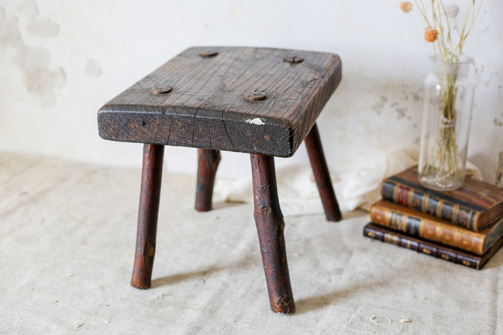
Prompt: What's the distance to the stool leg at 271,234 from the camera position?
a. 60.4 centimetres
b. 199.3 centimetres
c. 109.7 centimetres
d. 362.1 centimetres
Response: c. 109.7 centimetres

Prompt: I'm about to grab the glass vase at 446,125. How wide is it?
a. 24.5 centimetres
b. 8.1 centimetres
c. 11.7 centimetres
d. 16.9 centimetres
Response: b. 8.1 centimetres

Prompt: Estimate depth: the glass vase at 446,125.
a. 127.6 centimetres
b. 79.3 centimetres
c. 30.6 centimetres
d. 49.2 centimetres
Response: a. 127.6 centimetres

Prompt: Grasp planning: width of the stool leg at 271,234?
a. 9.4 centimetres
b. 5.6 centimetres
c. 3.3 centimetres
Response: c. 3.3 centimetres

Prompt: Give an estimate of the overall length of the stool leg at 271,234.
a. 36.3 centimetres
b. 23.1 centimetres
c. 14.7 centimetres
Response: b. 23.1 centimetres

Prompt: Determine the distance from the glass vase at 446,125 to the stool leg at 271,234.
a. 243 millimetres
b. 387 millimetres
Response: b. 387 millimetres

